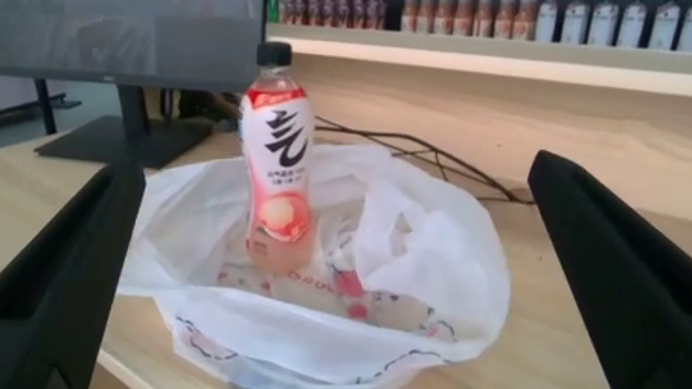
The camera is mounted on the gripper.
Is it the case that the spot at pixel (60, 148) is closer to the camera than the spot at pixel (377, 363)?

Nope

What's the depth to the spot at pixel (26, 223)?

58.0 cm

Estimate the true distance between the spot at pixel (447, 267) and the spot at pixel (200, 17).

52.5 cm

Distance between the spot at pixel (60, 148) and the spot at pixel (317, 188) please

49.2 cm

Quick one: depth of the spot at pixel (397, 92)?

73.6 cm

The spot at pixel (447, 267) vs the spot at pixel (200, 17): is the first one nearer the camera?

Yep

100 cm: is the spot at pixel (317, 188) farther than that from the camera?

Nope

